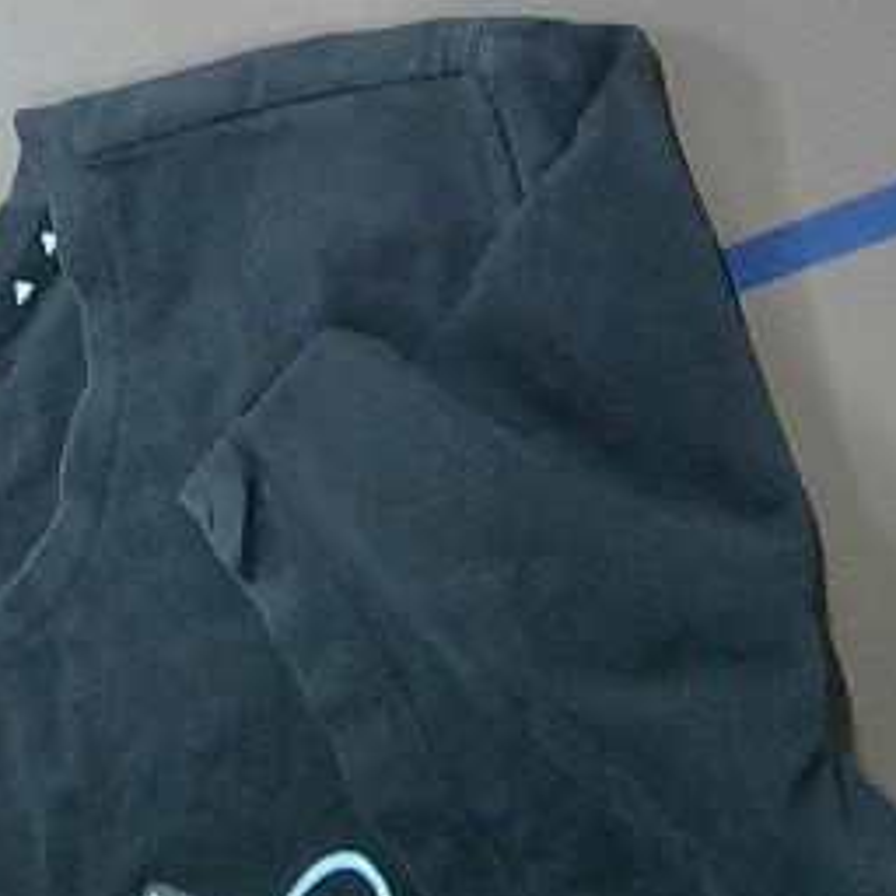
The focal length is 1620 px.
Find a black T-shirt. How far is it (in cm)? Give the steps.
Location: (313, 498)
Edges: (210, 67), (298, 888)
Span in pixels = √((298 - 210)² + (888 - 67)²) = 826 px
Real span ≈ 20.8 cm
Depth = focal length × real span / span in pixels = 1620 × 20.8 / 826 = 40.8 cm
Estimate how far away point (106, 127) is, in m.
0.416
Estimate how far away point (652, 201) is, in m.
0.322
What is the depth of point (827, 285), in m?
0.323
